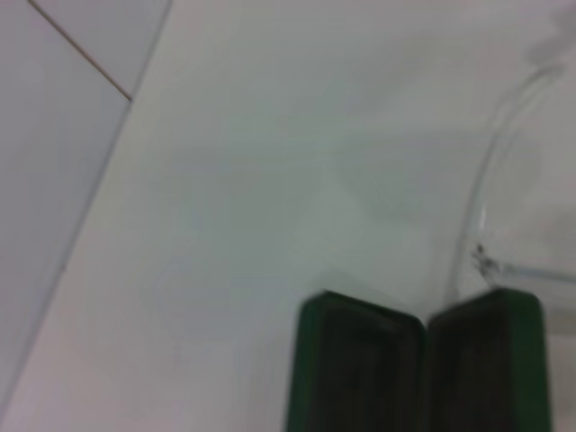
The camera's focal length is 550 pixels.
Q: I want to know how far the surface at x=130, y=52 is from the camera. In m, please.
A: Close to 0.431 meters.
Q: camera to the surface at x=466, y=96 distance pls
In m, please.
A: 0.323 meters, roughly.
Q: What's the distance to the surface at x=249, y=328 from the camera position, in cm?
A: Roughly 31.0 centimeters.
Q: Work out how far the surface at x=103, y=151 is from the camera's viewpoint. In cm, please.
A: Roughly 40.9 centimeters.
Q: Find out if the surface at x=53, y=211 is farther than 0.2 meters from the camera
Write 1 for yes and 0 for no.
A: 1
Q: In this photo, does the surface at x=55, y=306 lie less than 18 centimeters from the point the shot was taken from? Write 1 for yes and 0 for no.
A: 0
